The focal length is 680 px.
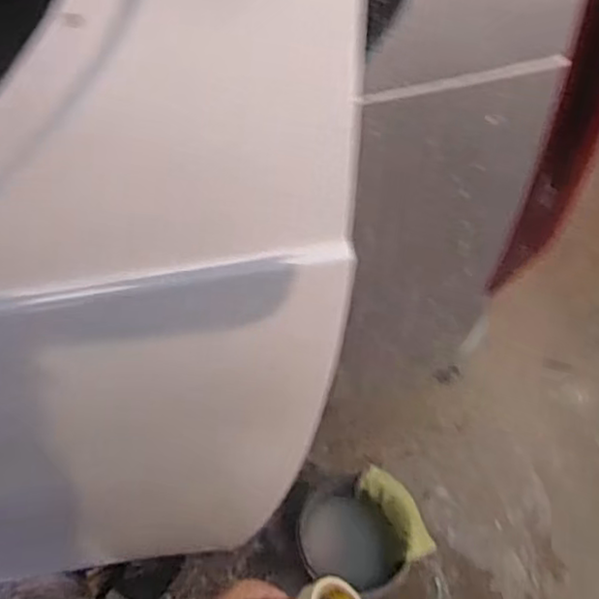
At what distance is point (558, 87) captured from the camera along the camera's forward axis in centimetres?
69.4

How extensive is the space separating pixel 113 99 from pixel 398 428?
1343 millimetres

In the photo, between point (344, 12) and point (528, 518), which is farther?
point (528, 518)

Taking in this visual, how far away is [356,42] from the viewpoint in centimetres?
42.6

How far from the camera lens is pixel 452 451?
5.434 ft

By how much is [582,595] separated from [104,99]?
157.3cm

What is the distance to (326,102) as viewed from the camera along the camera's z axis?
17.96 inches

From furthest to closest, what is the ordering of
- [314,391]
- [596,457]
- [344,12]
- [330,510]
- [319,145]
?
[596,457] > [330,510] > [314,391] > [319,145] > [344,12]

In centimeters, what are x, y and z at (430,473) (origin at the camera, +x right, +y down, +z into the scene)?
(31.4, 41.6, 165.4)

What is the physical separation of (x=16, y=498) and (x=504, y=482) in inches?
47.17

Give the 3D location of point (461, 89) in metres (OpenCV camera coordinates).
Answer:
(0.163, -0.212, 0.676)

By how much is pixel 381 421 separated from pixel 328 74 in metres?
1.307

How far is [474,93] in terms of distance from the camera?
68.8 centimetres

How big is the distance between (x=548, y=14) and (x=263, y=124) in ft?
1.119

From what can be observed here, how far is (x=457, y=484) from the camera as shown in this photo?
5.403 feet

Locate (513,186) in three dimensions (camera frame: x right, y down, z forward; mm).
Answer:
(263, -139, 826)

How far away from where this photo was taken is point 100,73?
1.387ft

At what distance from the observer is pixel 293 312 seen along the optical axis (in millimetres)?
600

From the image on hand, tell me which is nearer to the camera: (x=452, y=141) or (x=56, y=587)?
(x=452, y=141)

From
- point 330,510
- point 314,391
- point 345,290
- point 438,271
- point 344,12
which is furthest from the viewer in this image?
point 330,510

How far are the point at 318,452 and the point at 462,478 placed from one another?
1.141ft

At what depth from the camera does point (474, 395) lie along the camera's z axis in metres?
1.703
